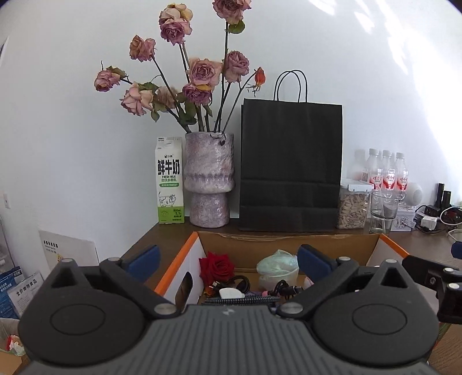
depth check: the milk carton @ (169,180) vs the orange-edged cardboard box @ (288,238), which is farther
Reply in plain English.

The milk carton, I'd say.

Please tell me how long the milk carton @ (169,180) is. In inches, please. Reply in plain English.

Estimated 9.2 in.

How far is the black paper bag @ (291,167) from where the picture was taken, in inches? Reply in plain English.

Somewhere near 19.9 in.

